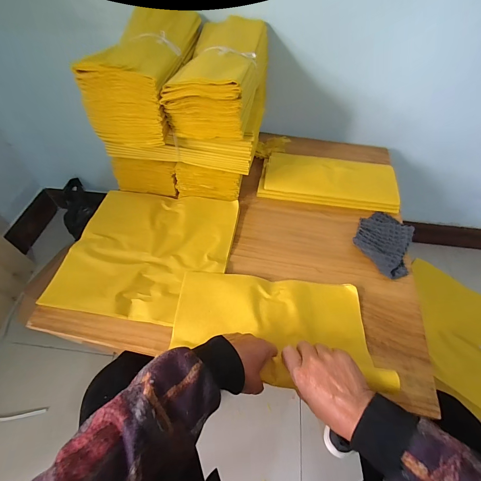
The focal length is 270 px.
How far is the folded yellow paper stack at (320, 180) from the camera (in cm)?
64.4
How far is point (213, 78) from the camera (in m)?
0.510
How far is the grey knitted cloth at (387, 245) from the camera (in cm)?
56.4
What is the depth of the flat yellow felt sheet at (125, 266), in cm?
55.1
